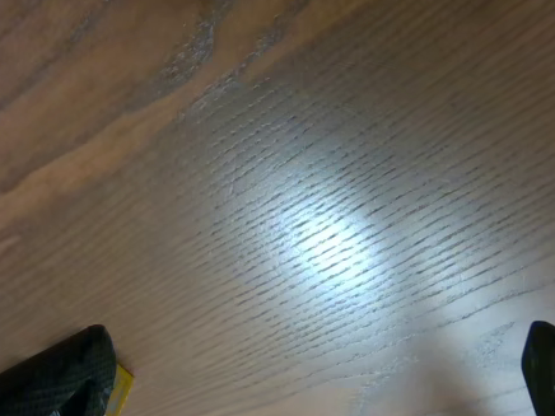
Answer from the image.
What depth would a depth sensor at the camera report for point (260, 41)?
Approximately 16.0 centimeters.
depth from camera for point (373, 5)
It's 15.0 centimeters away.
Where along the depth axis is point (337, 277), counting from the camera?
Maybe 20.7 centimeters.
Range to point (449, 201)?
The depth is 18.2 centimeters.
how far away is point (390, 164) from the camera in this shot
It's roughly 17.7 centimeters from the lens.
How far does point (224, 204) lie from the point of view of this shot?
Somewhere near 19.4 centimeters.
